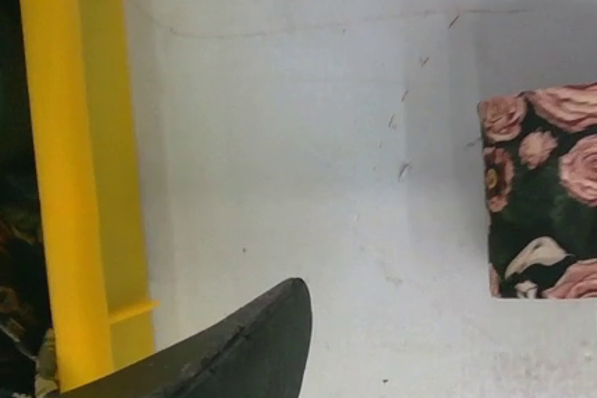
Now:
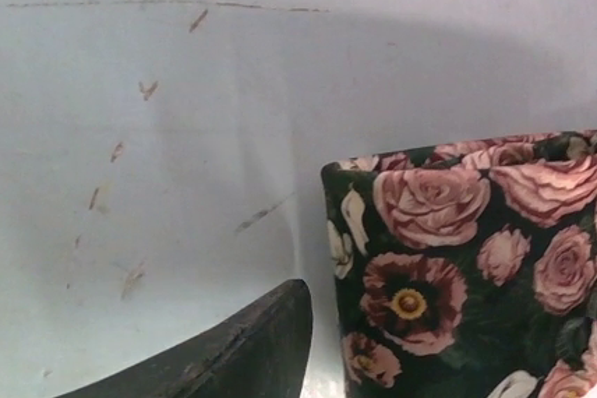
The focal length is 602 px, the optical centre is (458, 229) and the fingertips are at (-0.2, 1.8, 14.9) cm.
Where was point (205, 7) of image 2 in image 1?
[457, 14]
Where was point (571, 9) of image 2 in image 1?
out of view
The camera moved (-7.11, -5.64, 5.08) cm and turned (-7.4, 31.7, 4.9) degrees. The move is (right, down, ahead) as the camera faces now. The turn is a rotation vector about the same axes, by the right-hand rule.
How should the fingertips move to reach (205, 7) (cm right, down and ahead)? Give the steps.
Same point in image 1: (457, 14)
Lens distortion: small
Without the rotation = (457, 14) rotated by (7.4, -31.7, -4.9) degrees = (42, -115)
Shift in x = 42 - 205 = -163 px
Pixels from centre = 42 - 458 = -416 px
Depth = (focal length * move right - pixels from centre * move ahead) / shift = (602 * (-7.11) - (-416) * 5.08) / (-163) = (-4280.22 - (-2113.28)) / (-163) = -2166.94 / (-163) = 13.3 cm
Right of the camera = (x - centre x) * depth / focal length = (205 - 458) * 13.3 / 602 = -5.6 cm
Down from the camera = (y - centre y) * depth / focal length = (7 - 229) * 13.3 / 602 = -4.9 cm
From the fingertips = (right, down, depth) - fingertips = (-5.6, -4.9, 13.3) - (-0.2, 1.8, 14.9) = (-5.4, -6.7, -1.6) cm
If I closed now, would that point be between the fingertips? no
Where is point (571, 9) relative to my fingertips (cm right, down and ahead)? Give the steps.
Same point in image 1: out of view, so can't triangulate
Depth by eye ≈ 18.7 cm
Right of the camera = (x - centre x) * depth / focal length = (571 - 458) * 18.7 / 602 = 3.5 cm
Down from the camera = (y - centre y) * depth / focal length = (9 - 229) * 18.7 / 602 = -6.8 cm
From the fingertips = (right, down, depth) - fingertips = (3.5, -6.8, 18.7) - (-0.2, 1.8, 14.9) = (3.7, -8.6, 3.8) cm
If I closed now, would that point be between the fingertips? no
